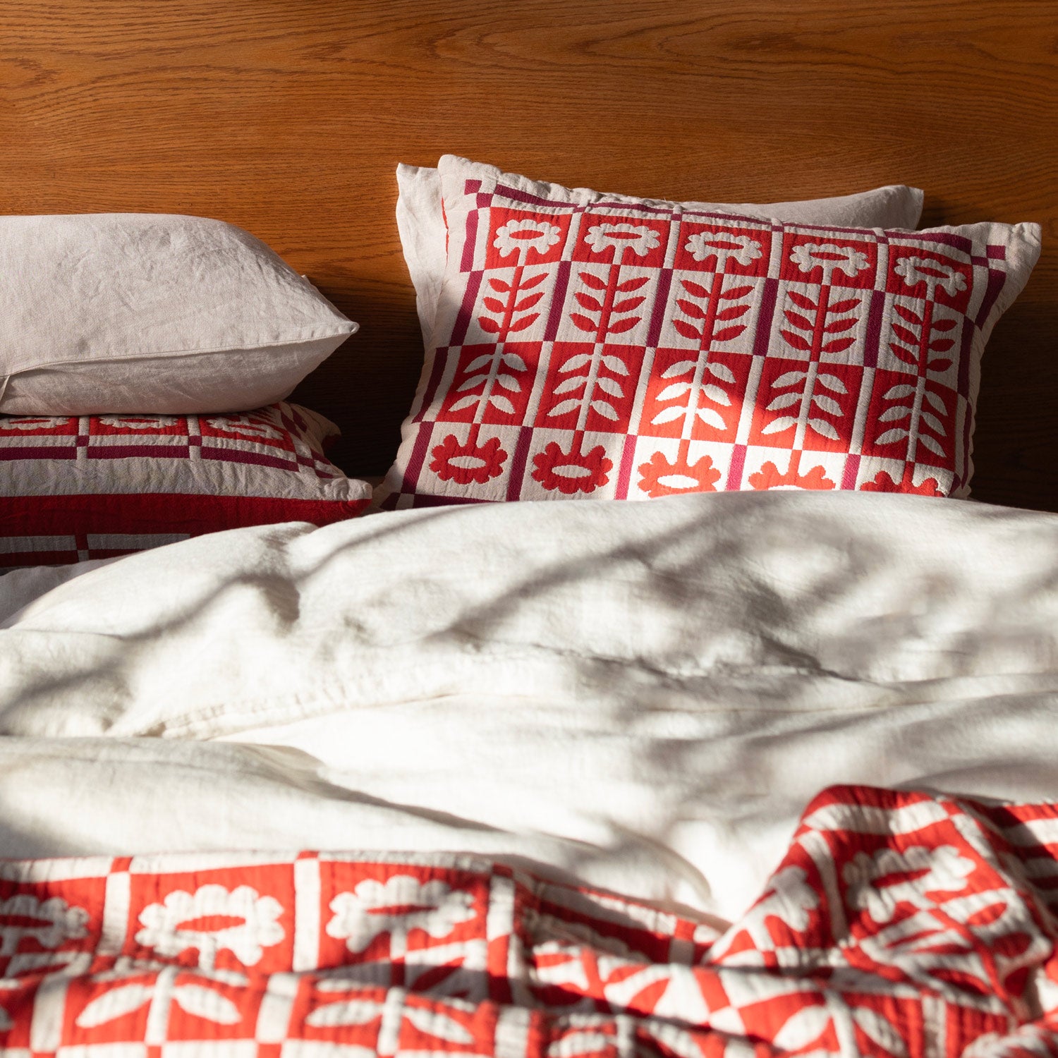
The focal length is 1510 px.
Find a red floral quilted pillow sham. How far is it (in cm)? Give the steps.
Location: (693, 351)
Edge pixels: (429, 357), (984, 341)
Apparent span = √((984 - 429)² + (357 - 341)²) = 555 px
Real span ≈ 62.4 cm
Depth = focal length · real span / apparent span = 1510 · 62.4 / 555 = 169.8 cm
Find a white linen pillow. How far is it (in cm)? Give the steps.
Location: (435, 233)
Edge pixels: (401, 237), (922, 203)
Apparent span = √((922 - 401)² + (237 - 203)²) = 522 px
Real span ≈ 65.7 cm
Depth = focal length · real span / apparent span = 1510 · 65.7 / 522 = 190.1 cm
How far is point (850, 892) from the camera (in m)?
1.073
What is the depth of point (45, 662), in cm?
121.9
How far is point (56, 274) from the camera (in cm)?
158.3
